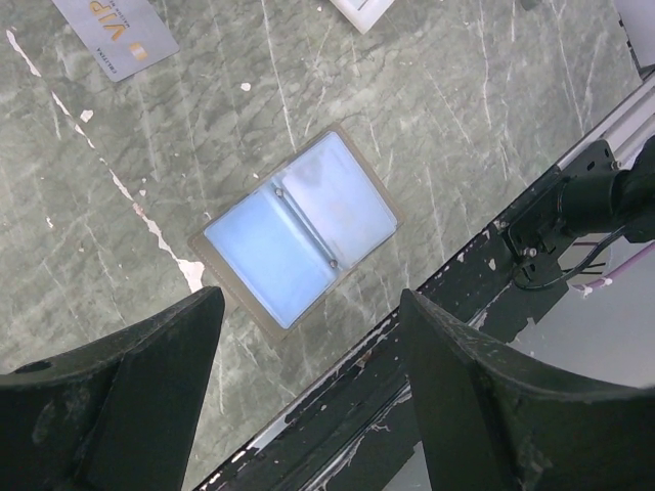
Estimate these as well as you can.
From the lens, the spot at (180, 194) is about 28.7 cm away.
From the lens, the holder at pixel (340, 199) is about 32.2 cm away.
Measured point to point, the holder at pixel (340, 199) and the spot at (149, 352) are 24.2 cm apart.
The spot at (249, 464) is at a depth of 30.4 cm.
